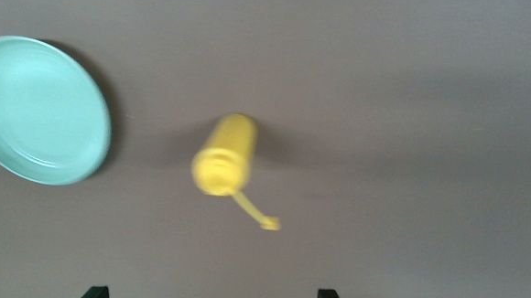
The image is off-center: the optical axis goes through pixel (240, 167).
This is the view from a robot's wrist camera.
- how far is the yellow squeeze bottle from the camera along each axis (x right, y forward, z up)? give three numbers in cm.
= (-1.8, 32.5, 0.1)
